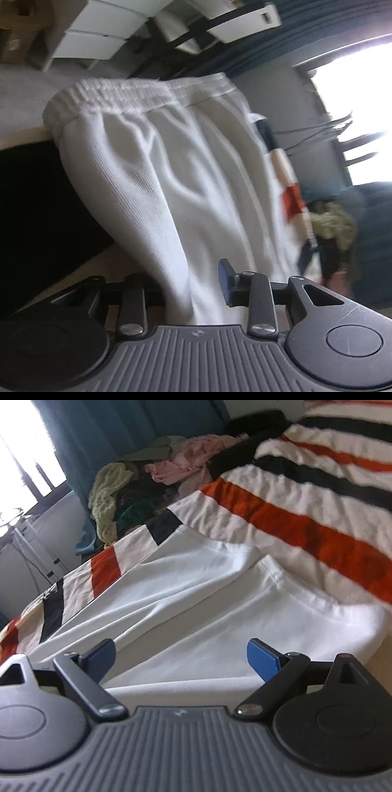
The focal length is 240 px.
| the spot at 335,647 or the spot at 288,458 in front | the spot at 335,647 |
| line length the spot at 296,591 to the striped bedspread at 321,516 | 0.202 meters |
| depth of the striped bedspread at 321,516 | 0.402 meters |
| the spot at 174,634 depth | 0.354 meters |
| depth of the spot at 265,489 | 0.559 meters |
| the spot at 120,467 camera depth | 1.301 meters |
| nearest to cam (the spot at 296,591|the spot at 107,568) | the spot at 296,591 |
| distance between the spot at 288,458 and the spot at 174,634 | 0.616 meters |
